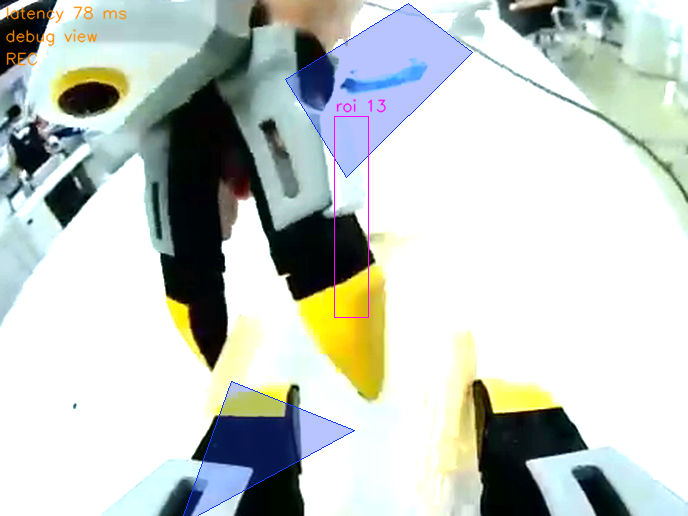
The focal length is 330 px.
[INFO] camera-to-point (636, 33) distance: 164.4 centimeters
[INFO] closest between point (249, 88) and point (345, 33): point (249, 88)
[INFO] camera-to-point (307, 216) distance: 10.0 centimeters
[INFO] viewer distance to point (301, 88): 9.3 centimeters
